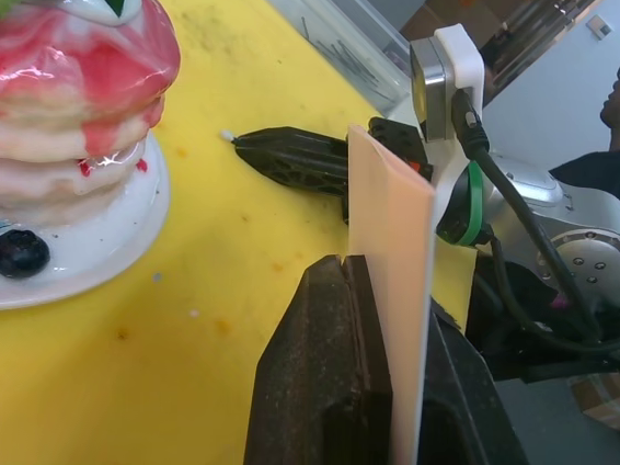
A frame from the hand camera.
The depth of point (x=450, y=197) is 23.4 centimeters.
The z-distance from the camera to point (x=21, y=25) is 9.2 centimeters.
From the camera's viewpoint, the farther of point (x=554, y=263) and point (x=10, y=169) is point (x=554, y=263).
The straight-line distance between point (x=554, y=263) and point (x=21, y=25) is 18.8 centimeters.
